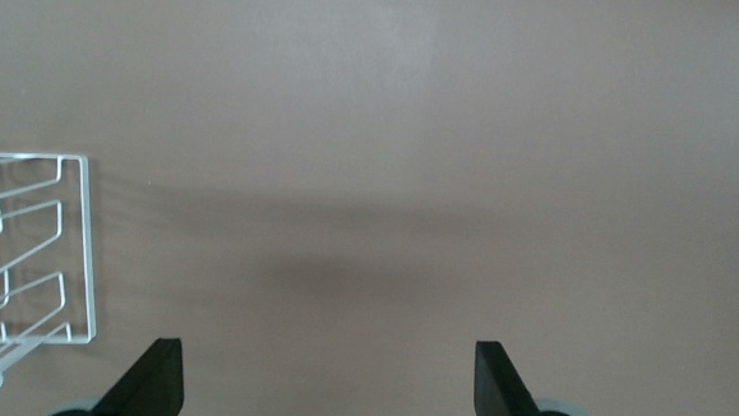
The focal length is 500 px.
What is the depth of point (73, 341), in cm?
60.0
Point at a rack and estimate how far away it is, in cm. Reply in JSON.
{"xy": [22, 280], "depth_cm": 59.3}
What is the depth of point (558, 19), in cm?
56.4
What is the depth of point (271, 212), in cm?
59.0
